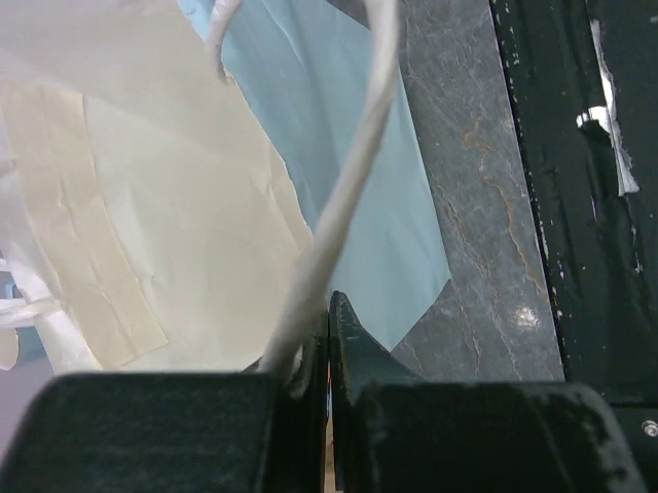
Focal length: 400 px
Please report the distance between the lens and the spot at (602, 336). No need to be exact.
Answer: The camera is 0.31 m from the spot at (602, 336).
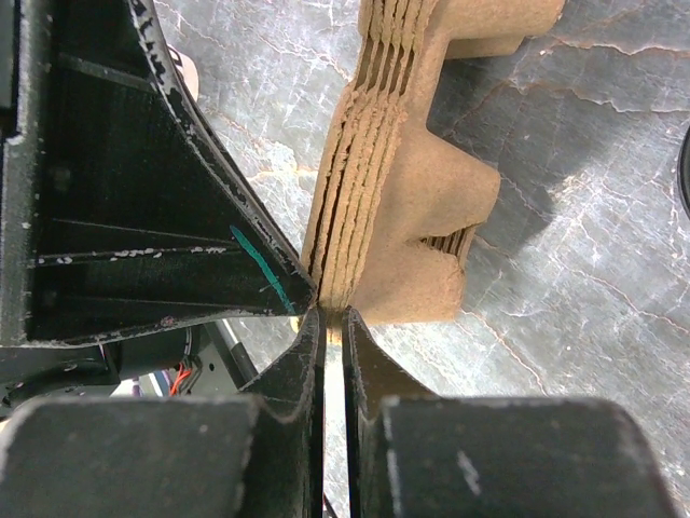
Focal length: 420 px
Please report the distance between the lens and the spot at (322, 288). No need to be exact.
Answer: The camera is 0.14 m from the spot at (322, 288).
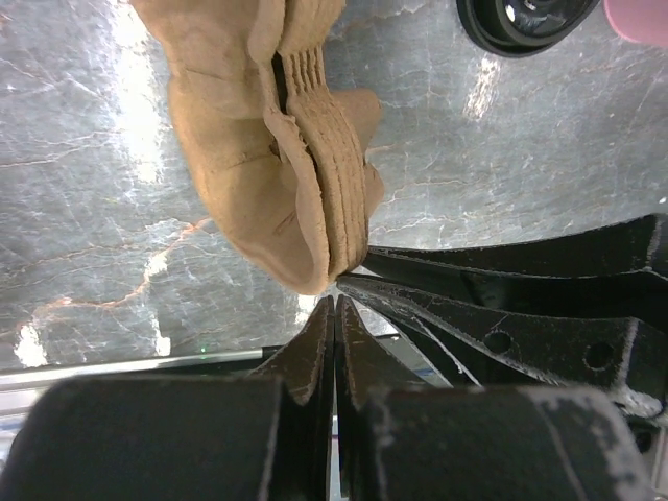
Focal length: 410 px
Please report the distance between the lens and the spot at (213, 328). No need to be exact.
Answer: The camera is 0.32 m from the spot at (213, 328).
